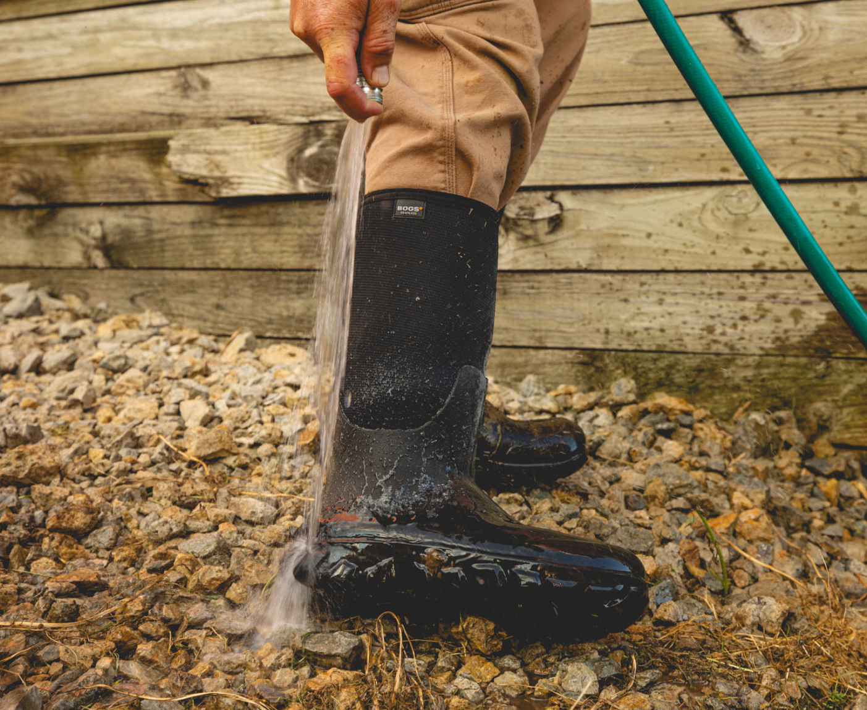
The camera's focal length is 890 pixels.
The span of the boot sole located at (477, 582) along its longest direction is 29.1 cm.
For the tall rubber boot located at (431, 447), the width is 13.9 cm.
The boot sole located at (477, 582) has a depth from the camera of 77.3 cm.
The span of the tall rubber boot located at (431, 447) along its longest direction is 39.1 cm.
